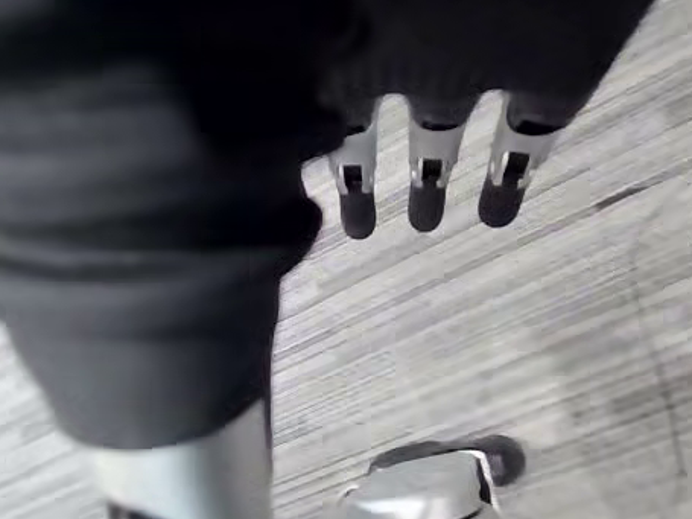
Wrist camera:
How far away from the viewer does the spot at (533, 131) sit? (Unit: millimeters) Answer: 130 millimeters
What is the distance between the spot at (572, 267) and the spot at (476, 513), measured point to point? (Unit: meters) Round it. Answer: 0.29 meters
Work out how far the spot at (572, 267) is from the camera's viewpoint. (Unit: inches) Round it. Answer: 20 inches
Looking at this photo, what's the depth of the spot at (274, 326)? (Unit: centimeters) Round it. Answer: 7 centimeters
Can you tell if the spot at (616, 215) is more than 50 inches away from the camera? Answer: no
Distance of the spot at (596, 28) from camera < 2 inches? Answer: no
